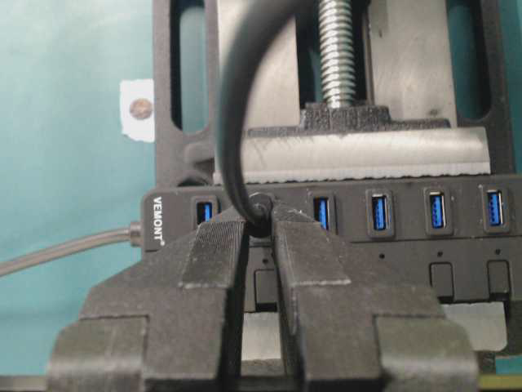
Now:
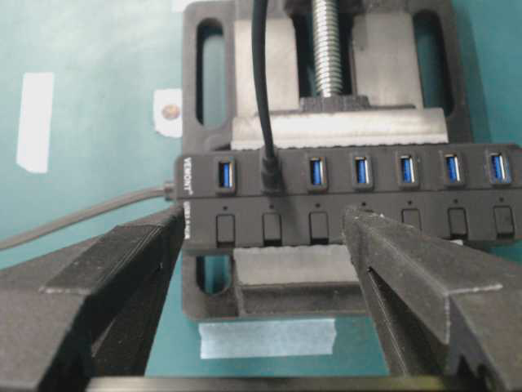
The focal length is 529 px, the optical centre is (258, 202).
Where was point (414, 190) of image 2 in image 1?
[446, 238]
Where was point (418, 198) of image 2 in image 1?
[450, 249]
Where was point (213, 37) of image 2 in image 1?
[192, 10]
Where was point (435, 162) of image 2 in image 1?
[474, 200]
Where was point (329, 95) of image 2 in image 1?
[338, 104]
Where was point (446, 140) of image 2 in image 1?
[488, 170]
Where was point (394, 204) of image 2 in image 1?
[420, 256]
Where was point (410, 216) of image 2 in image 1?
[440, 273]
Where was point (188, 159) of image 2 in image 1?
[158, 199]
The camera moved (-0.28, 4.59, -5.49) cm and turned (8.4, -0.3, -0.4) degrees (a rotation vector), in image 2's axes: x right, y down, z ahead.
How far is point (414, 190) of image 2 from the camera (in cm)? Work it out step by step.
Same point in image 1: (446, 238)
Lens distortion: small
With the camera's turn undone = (446, 238) rotated by (-8.4, 0.3, 0.4) degrees = (453, 319)
Disparity in y = 319 - 190 = 129 px
Pixels from centre = 319 - 202 = 117 px
Depth = (focal length * move down - pixels from centre * move ahead) / disparity = (529 * 4.59 - 117 * (-5.49)) / 129 = (2428.11 - (-642.33)) / 129 = 3070.44 / 129 = 23.8 cm
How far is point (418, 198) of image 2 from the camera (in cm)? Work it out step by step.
Same point in image 1: (450, 249)
Lens distortion: small
With the camera's turn undone = (450, 249) rotated by (-8.4, 0.3, 0.4) degrees = (457, 330)
Disparity in y = 330 - 198 = 132 px
Pixels from centre = 330 - 202 = 128 px
Depth = (focal length * move down - pixels from centre * move ahead) / disparity = (529 * 4.59 - 128 * (-5.49)) / 132 = (2428.11 - (-702.72)) / 132 = 3130.83 / 132 = 23.7 cm
